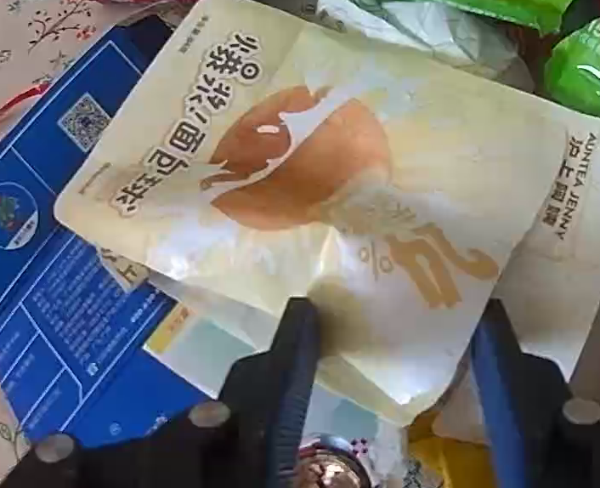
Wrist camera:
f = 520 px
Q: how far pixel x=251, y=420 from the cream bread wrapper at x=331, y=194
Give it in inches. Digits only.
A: 2.5
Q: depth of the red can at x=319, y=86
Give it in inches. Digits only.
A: Not in the image.
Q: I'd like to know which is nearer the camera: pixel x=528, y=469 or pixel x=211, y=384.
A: pixel x=528, y=469
